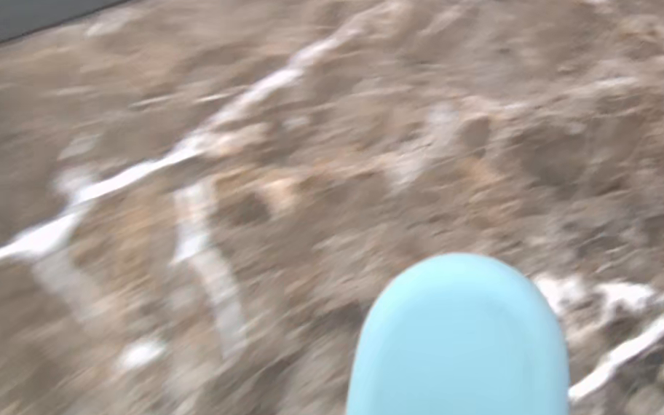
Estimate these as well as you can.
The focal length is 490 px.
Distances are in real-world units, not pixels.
Prompt: What is the distance between pixel [520, 325] and pixel [406, 200], measured point to point?
Response: That's roughly 12.2 centimetres.

Prompt: What is the distance between pixel [162, 218] and pixel [114, 375], measured point to point?
Response: That's roughly 6.1 centimetres.

Prompt: What is the distance between pixel [283, 167] and pixel [309, 78], measured point to point?
Response: That's roughly 3.8 centimetres.

Prompt: Which has the larger depth value, pixel [520, 325] or pixel [309, 78]?
Response: Pixel [309, 78], I'd say.

Prompt: Is the distance from the camera to pixel [162, 218] smaller than the distance from the camera to pixel [406, 200]?
Response: Nope

Prompt: Work out which of pixel [78, 37] and pixel [114, 375] is closer to the camera.
Response: That's pixel [114, 375].

